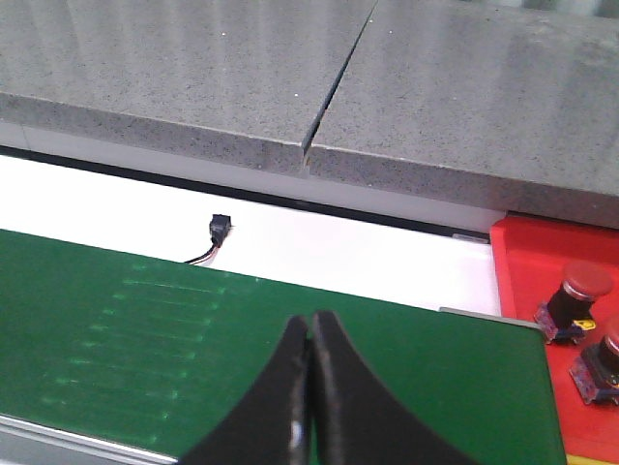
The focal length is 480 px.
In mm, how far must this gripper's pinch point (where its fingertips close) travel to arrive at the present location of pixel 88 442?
236

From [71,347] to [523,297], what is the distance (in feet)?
1.32

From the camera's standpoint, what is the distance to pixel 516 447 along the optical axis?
29.2cm

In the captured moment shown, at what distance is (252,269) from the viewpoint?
0.49 metres

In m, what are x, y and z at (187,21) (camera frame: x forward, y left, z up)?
(0.761, 0.189, 0.316)

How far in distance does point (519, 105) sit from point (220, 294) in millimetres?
448

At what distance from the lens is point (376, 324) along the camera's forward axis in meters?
0.35

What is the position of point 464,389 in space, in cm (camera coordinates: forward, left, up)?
(31.9, -10.5, -11.2)

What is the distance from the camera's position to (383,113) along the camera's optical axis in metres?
0.56

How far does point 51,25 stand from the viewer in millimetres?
712

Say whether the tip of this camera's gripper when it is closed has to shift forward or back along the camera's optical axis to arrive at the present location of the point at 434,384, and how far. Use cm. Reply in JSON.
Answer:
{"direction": "forward", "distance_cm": 20.4}

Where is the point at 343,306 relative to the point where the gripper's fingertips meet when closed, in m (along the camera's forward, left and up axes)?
(0.248, -0.026, -0.033)

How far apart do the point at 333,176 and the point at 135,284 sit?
0.23 meters

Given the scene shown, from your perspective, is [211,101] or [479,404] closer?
[479,404]

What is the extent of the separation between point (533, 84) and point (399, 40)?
0.21 meters

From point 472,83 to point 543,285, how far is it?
11.43 inches

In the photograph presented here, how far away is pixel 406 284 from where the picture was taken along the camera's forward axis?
484 mm

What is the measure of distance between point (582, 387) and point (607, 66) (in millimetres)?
541

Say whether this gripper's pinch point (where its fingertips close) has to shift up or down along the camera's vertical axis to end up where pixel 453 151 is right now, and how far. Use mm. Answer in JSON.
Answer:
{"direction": "up", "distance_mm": 105}

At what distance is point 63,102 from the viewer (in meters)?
0.54

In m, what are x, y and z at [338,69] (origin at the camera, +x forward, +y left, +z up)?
(0.651, -0.043, 0.207)

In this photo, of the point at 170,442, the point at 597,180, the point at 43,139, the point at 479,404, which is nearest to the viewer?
the point at 170,442

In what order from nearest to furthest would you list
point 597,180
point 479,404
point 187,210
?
1. point 479,404
2. point 597,180
3. point 187,210

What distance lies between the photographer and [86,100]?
0.54 meters

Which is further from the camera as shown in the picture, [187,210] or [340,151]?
[187,210]

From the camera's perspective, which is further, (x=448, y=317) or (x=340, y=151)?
(x=340, y=151)

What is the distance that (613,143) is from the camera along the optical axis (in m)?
0.53
